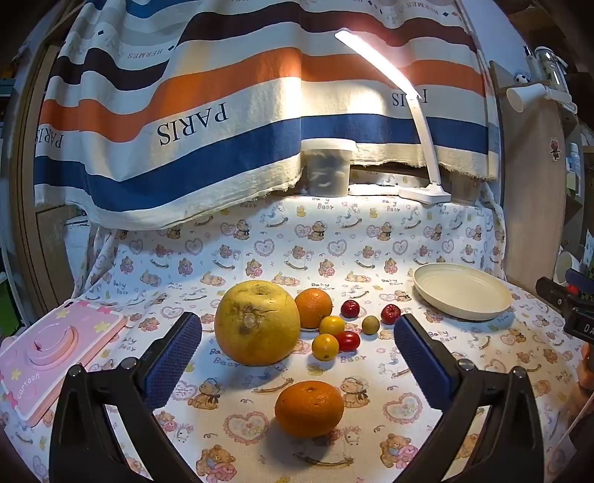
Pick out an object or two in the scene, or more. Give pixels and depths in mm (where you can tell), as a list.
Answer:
- white desk lamp (423, 193): 389 mm
- clear lidded tub (329, 167)
- cream plate (462, 291): 322 mm
- big yellow pomelo (257, 322): 186 mm
- orange (315, 307): 256 mm
- pink cartoon case (48, 353)

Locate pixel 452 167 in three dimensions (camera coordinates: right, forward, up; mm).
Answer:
(342, 387, 177)

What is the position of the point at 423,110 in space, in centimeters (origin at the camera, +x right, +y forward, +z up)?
(25.1, 33.7, 27.2)

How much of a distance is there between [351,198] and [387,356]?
277 millimetres

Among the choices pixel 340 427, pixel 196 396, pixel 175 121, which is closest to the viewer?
pixel 340 427

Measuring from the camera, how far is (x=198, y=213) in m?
0.33

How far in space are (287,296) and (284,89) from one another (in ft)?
1.04

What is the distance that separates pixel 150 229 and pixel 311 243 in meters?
0.28

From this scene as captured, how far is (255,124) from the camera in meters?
0.32

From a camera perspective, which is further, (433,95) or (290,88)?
(433,95)

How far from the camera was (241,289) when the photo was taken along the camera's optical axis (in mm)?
214

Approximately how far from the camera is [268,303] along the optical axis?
0.20 m

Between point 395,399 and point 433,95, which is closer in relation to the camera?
point 395,399

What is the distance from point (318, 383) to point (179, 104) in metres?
0.41

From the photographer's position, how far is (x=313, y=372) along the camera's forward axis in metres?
0.20

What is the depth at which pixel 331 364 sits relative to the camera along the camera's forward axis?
211 millimetres

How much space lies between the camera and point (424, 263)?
1.425ft

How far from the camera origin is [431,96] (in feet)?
1.11
